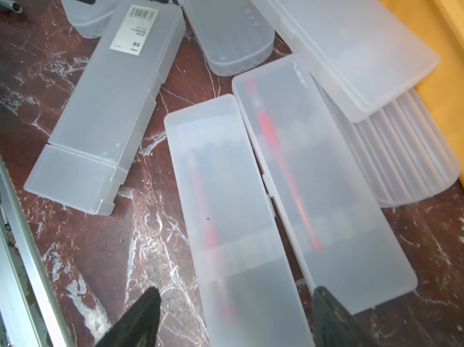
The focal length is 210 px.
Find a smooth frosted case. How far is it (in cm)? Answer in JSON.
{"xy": [345, 43], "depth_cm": 17.4}
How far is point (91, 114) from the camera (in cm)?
19.4
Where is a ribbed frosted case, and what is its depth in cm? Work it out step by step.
Position in the image: (409, 162)
Opposite edges: (352, 153), (428, 112)
Size in the image = √((428 − 352)² + (153 − 112)²) = 86 px
Actual size ≈ 7.3 cm
Depth = focal length × actual size ÷ size in the image = 210 × 7.3 ÷ 86 = 17.8 cm
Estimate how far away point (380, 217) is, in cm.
15.3
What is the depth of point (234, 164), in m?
0.175
